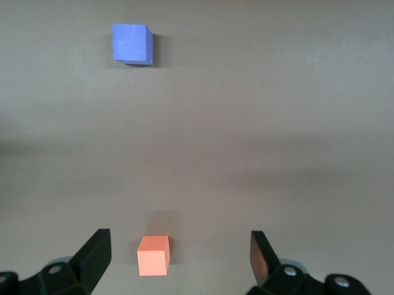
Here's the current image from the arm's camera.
<question>Which direction along each gripper axis, and how far, to get the fingertips on the orange block at pixel [153, 254], in cm?</question>
<answer>left: 8.5 cm, then down: 21.1 cm, then forward: 33.0 cm</answer>
<question>Is the purple block at pixel [130, 43] to your left, gripper-wise? True or false?</question>
<answer>true</answer>
<question>Teleop check: in the wrist view, should I jog up or down to line up with the purple block at pixel [130, 43], and how far, in cm?</question>
<answer>up: 21.3 cm</answer>
